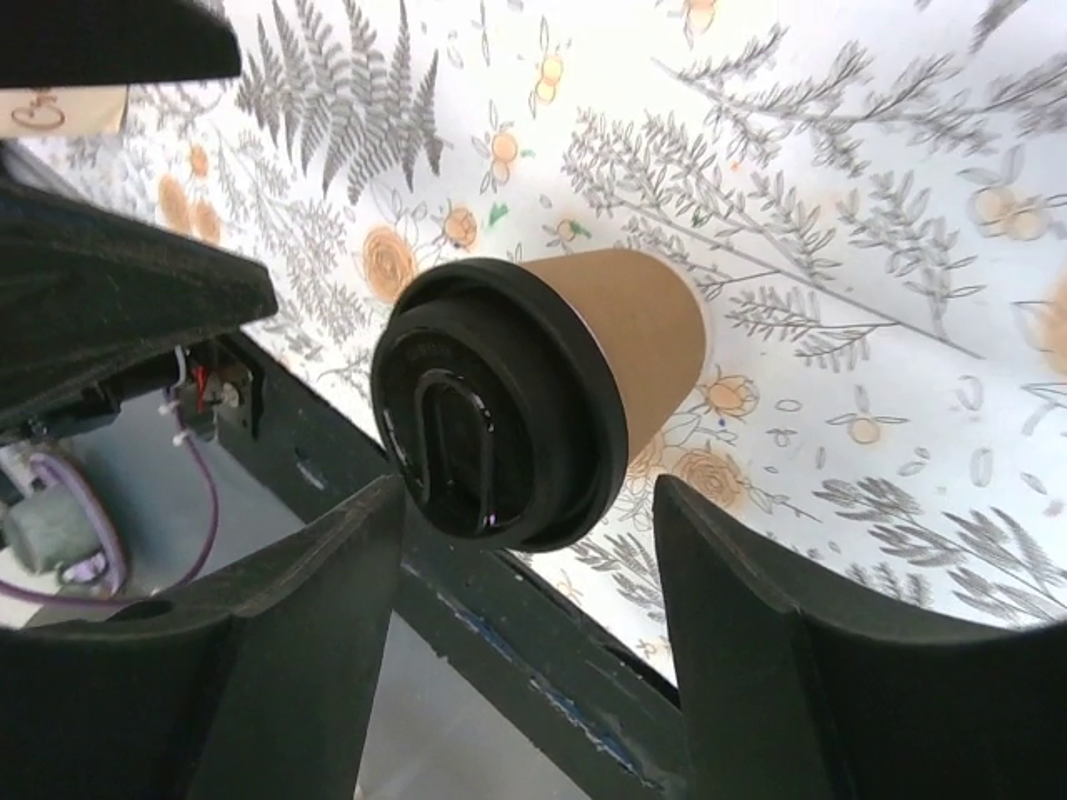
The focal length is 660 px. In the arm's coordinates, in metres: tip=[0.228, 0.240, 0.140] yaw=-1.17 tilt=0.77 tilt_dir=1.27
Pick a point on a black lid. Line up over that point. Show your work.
Black lid: pixel (497, 407)
Going straight down, the gripper lands at: (577, 457)
Offset right in the image ≈ -0.021 m
Offset up in the image ≈ 0.010 m
Image right, in the arm's axes = (cos(yaw), sin(yaw)) = (cos(-1.17), sin(-1.17)) = (0.390, -0.921)
Image up, in the arm's axes = (-sin(yaw), cos(yaw)) = (0.921, 0.390)
Move = offset right · image right + offset up · image up = -0.021 · (0.390, -0.921) + 0.010 · (0.921, 0.390) = (0.001, 0.023) m
New position = tip + move = (0.228, 0.240) + (0.001, 0.023) = (0.229, 0.263) m
Length of the move = √(0.001² + 0.023²) = 0.023 m
Lined up before moving (within 0.02 m)? 0.023 ≥ 0.02, so no
